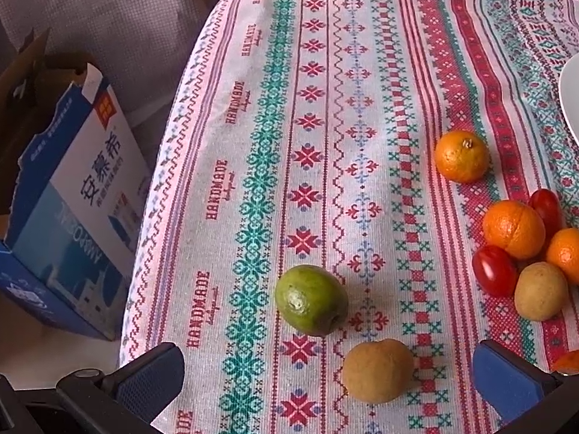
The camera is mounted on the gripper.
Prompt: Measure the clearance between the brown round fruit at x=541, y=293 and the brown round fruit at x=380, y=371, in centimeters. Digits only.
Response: 6.2

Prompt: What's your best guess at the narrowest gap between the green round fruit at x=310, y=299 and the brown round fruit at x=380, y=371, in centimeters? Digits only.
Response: 1.4

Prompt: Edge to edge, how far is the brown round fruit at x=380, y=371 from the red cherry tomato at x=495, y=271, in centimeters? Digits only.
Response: 5.7

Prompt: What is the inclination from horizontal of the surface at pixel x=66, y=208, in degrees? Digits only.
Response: 89

